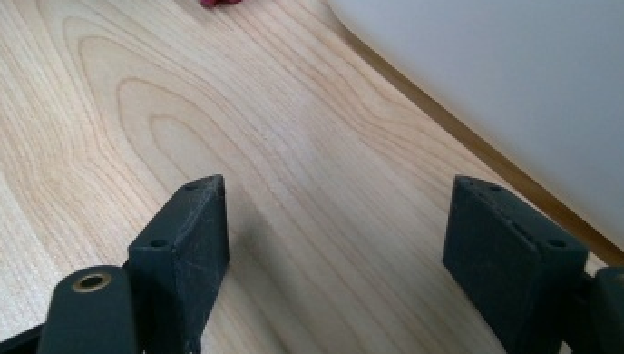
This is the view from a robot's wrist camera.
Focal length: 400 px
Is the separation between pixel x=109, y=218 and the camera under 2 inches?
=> No.
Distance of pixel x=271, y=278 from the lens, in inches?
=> 4.0 inches.
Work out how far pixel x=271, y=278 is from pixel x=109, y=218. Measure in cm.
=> 4.9 centimeters.
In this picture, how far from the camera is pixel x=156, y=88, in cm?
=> 13.6 centimeters.
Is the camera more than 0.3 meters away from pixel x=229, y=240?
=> No.
